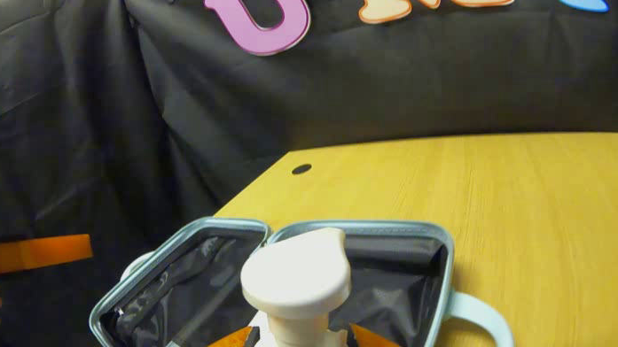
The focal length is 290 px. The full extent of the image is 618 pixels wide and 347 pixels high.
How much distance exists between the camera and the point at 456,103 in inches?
23.54

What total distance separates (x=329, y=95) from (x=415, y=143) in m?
0.27

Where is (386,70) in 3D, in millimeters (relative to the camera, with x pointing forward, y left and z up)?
(626, -186, 288)

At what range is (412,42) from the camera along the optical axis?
55.7cm

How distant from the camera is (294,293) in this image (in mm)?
75

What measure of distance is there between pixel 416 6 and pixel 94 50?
1.01 metres

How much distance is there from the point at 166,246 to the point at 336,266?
46.1cm

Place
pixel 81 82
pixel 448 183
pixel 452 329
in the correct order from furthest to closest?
pixel 81 82 > pixel 448 183 > pixel 452 329

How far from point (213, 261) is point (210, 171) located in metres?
0.67

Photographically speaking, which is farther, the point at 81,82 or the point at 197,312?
the point at 81,82

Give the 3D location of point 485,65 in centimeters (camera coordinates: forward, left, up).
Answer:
(50.6, -39.8, 29.2)

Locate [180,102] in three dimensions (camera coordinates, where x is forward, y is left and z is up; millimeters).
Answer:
(911, 454, 303)

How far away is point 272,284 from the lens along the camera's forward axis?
0.258ft

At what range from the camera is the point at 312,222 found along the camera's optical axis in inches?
14.08

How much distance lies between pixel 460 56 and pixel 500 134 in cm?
24.1

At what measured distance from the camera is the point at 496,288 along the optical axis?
0.819ft

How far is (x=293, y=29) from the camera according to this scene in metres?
0.64

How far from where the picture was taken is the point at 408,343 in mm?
209

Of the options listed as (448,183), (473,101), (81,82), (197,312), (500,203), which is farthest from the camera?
(81,82)

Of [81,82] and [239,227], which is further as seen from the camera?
[81,82]

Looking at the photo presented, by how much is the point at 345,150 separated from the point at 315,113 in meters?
0.14

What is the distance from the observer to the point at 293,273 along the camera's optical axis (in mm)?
83

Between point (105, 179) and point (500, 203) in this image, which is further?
point (105, 179)
